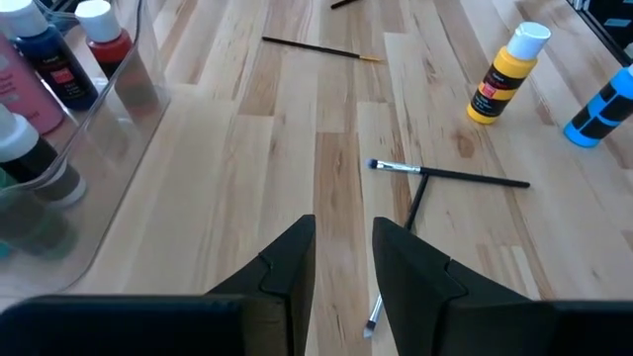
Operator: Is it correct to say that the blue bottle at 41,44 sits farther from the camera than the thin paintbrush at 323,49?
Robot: no
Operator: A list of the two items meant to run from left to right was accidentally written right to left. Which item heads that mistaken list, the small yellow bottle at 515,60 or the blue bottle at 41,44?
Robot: the small yellow bottle
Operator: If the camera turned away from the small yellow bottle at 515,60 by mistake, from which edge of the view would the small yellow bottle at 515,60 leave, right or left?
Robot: right
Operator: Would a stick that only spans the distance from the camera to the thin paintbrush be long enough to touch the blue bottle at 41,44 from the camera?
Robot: yes
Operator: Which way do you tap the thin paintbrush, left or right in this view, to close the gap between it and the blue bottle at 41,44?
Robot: left
